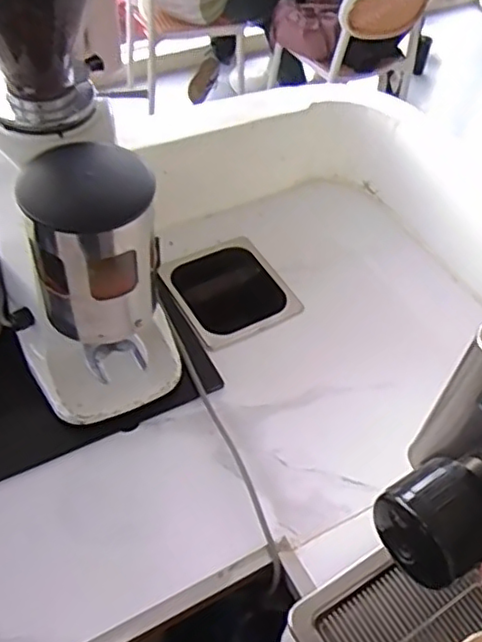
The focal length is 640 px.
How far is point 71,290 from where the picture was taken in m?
0.588

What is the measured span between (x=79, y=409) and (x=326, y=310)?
1.202ft

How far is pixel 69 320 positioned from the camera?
638 millimetres

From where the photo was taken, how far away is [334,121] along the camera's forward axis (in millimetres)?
968

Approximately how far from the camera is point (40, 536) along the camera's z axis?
26.89 inches

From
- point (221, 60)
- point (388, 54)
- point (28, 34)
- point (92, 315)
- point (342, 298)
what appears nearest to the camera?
point (28, 34)

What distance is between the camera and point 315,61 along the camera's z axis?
6.971ft

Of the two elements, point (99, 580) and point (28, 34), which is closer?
point (28, 34)

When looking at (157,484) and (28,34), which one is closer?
(28,34)

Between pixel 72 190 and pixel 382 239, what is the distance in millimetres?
550

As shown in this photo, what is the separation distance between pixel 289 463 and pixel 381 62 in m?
1.775

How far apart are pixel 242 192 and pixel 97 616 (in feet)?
2.100

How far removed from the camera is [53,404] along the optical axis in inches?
29.27

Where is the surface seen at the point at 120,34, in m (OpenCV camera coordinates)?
(-0.464, -1.103, 2.409)

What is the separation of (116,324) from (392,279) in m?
0.441

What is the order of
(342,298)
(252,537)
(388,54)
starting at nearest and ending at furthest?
(252,537)
(342,298)
(388,54)

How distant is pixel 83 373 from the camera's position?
0.749 metres

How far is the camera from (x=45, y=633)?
24.42 inches

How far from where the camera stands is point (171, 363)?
78.4 centimetres

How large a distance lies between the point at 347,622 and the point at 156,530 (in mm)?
228

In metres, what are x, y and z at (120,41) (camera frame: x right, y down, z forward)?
(-0.468, -1.084, 2.428)

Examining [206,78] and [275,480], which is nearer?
[275,480]

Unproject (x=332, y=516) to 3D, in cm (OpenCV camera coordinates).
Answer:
(10.1, 21.6, 71.2)
